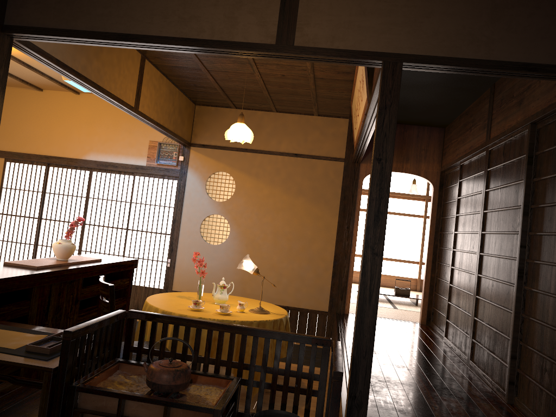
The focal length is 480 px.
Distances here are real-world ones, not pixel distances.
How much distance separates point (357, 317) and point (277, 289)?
4.00m

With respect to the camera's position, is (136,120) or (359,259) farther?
(359,259)

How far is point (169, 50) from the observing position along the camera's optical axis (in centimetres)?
285

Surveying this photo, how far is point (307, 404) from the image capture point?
248cm

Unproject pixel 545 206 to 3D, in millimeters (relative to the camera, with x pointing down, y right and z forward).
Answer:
(77, 1785, 3206)

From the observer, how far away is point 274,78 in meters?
5.15

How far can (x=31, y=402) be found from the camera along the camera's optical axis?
2476mm

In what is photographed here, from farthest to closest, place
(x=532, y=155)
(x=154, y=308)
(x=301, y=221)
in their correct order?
(x=301, y=221) > (x=154, y=308) > (x=532, y=155)

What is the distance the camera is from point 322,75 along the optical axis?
4853mm

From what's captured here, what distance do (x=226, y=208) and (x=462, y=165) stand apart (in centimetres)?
308

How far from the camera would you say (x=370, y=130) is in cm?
438

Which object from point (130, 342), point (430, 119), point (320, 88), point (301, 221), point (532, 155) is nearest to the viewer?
point (130, 342)

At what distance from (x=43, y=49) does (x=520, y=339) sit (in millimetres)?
3878

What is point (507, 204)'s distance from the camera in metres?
3.84

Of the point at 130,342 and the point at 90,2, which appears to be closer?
the point at 130,342

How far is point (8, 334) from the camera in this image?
246 centimetres

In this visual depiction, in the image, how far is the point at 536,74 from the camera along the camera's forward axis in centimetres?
256

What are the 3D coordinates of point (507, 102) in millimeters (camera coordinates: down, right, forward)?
(-774, 1926, 4041)

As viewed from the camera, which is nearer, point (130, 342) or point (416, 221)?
point (130, 342)

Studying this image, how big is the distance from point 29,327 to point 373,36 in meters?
2.47

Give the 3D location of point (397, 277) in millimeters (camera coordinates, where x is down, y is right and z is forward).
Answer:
(1793, 2582, 10378)

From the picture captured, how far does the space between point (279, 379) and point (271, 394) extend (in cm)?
234

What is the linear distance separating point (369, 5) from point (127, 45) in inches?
55.5
